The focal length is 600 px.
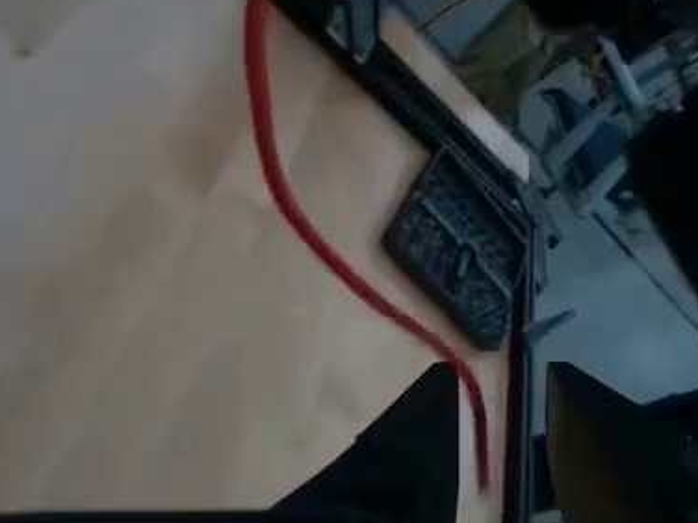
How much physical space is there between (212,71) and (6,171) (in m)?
0.194

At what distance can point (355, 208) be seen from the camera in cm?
56.2

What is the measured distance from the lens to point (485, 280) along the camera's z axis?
0.618 meters

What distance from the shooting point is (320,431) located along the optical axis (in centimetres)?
43.2

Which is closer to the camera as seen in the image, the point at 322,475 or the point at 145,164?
the point at 322,475

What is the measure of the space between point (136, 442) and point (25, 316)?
0.088 meters

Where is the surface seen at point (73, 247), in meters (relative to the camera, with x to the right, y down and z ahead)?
(-0.156, -0.007, 0.377)

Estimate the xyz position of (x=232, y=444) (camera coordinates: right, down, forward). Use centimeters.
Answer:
(-7.0, 11.4, 38.6)

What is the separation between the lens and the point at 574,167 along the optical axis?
200.2 centimetres

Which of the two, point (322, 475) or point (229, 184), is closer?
point (322, 475)

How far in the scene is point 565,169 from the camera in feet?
6.579

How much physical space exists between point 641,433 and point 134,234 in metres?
0.377

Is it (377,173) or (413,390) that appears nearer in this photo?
(413,390)

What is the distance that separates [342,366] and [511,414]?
0.210 meters

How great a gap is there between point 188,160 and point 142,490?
228 millimetres

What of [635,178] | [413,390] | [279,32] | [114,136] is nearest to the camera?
[413,390]

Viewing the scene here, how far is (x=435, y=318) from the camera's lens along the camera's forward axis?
571 mm

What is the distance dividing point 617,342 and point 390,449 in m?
2.984

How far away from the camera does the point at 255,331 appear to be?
0.434m

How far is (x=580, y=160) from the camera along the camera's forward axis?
1.997 m

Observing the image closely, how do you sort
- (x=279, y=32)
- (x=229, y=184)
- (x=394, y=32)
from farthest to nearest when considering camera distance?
1. (x=394, y=32)
2. (x=279, y=32)
3. (x=229, y=184)

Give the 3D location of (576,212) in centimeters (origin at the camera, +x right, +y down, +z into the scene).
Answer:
(76.3, -16.6, 194.4)

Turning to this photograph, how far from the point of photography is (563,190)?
1.996 metres
